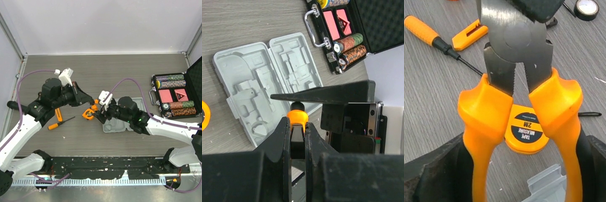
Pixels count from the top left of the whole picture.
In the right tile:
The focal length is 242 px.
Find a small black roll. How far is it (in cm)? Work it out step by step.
Position in the image: (586, 8)
Edge pixels: (575, 4), (596, 14)
Apparent span = sqrt((596 - 575)^2 + (14 - 4)^2) = 23 px
Real span: about 3.9 cm
Distance from the camera = focal length * real span / apparent span = 242 * 3.9 / 23 = 41.0 cm
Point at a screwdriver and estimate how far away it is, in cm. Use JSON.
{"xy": [432, 36], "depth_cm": 33.7}
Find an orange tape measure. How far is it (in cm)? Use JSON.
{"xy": [525, 135], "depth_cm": 29.5}
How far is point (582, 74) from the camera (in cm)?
36.6
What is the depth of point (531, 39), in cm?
8.3
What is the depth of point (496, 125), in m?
0.093
